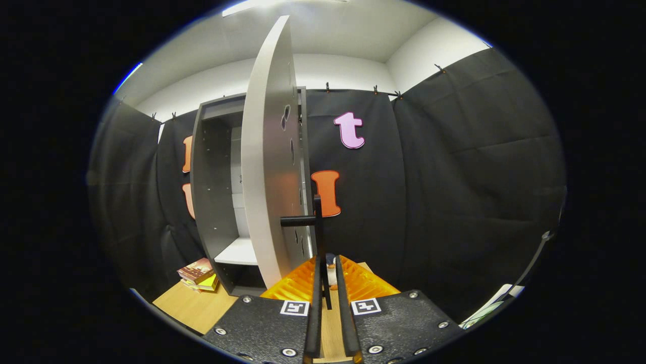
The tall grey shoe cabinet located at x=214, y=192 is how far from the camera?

49 centimeters

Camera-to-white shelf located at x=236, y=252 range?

48 centimeters

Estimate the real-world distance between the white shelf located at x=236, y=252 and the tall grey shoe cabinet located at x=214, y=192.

25 centimeters

